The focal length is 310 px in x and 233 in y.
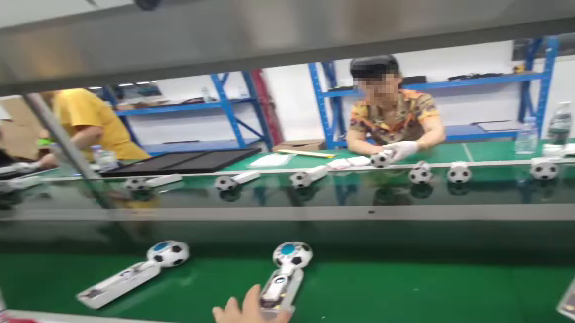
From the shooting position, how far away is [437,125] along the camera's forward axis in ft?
3.808

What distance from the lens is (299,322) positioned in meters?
0.405

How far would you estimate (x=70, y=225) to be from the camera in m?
1.691

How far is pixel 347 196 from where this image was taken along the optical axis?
3869mm

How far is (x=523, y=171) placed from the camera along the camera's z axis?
1.020 metres
